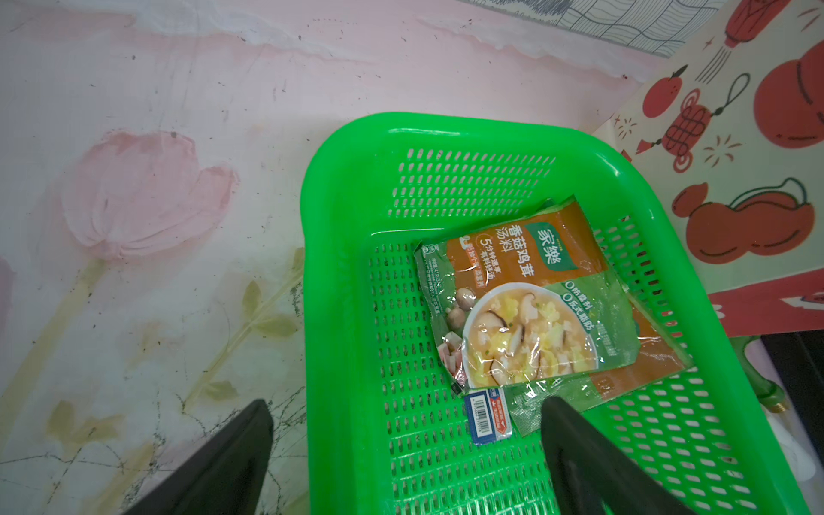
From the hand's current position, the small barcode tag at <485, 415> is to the right.
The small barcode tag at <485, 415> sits 22.5cm from the camera.
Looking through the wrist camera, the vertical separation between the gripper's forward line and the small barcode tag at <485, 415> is 12.1cm down.
